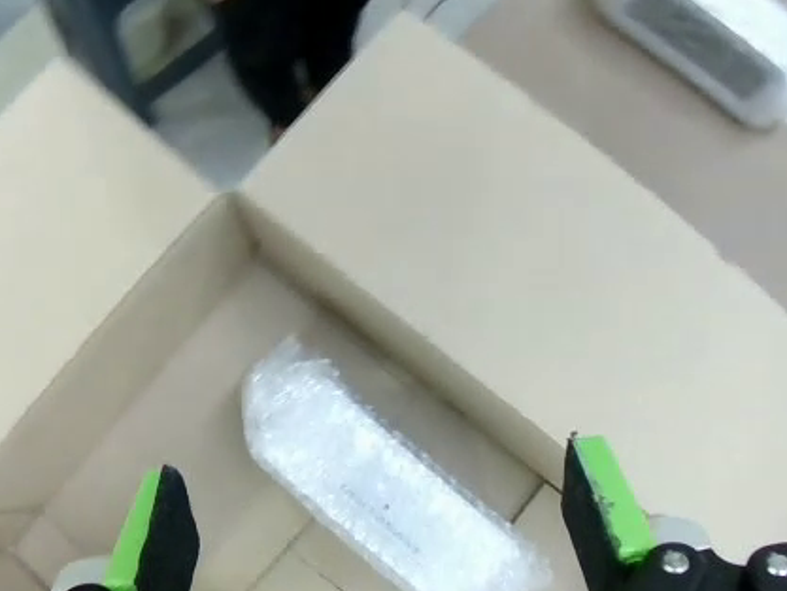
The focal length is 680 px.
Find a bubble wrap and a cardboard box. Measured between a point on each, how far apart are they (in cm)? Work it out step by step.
Bubble wrap: at (453, 556), depth ≈ 29.9 cm
Cardboard box: at (55, 335), depth ≈ 29.5 cm
Offset across the image ≈ 21.1 cm
Depth offset = 29.9 − 29.5 = 0.4 cm
Total distance = √(offset across the image² + depth offset²) = √(21.1² + 0.4²) = 21.1 cm
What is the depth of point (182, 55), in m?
1.331
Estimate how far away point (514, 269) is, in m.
0.297
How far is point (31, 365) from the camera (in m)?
0.292
